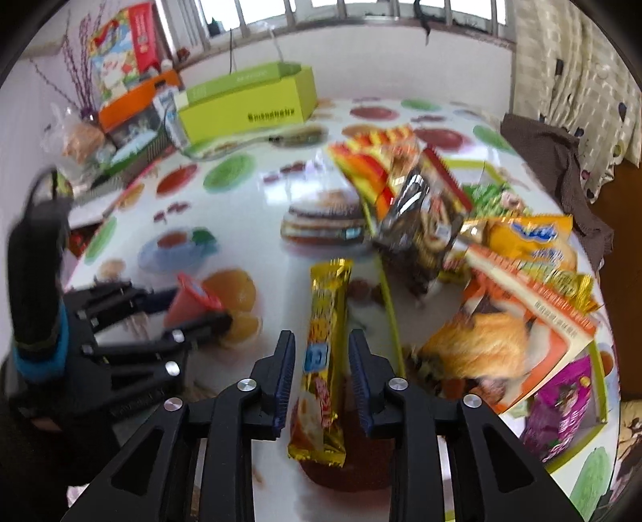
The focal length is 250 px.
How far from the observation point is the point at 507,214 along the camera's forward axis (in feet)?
0.530

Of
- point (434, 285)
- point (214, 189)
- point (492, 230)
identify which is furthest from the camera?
point (214, 189)

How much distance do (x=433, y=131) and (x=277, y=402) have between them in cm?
41.7

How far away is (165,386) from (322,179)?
253 mm

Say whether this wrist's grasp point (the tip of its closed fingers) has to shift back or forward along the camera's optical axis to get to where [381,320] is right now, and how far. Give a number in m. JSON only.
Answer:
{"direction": "forward", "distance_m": 0.036}

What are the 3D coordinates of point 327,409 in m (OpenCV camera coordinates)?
(0.004, 0.065, 0.105)

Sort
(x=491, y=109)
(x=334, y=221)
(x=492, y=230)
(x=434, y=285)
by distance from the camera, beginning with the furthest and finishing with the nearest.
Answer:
1. (x=491, y=109)
2. (x=334, y=221)
3. (x=434, y=285)
4. (x=492, y=230)

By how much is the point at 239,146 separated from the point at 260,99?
9.9cm

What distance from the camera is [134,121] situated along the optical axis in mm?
497

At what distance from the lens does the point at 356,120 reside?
0.376 meters

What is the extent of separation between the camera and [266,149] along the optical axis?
0.345 metres

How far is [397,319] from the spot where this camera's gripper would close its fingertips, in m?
0.061

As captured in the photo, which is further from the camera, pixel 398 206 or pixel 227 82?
pixel 227 82

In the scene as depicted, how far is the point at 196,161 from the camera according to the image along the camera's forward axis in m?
0.376

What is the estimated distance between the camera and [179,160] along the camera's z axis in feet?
1.329

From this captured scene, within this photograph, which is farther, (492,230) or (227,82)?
(227,82)

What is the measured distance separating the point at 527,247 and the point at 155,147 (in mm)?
751

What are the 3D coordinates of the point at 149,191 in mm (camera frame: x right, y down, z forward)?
(-311, -149, 353)

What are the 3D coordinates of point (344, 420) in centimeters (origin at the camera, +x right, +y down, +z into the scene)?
(1.5, 8.9, 13.1)

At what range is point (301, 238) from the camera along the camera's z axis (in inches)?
8.69

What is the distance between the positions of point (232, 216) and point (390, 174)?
17.7 cm

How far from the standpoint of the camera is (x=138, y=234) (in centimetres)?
27.9

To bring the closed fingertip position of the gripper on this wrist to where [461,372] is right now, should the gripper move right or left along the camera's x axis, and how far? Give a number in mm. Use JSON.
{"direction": "right", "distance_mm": 59}

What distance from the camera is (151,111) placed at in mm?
487

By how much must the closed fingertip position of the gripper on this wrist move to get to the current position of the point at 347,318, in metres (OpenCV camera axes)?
(0.018, -0.005, 0.041)

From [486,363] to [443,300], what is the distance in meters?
0.084

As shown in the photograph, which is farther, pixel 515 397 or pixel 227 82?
pixel 227 82
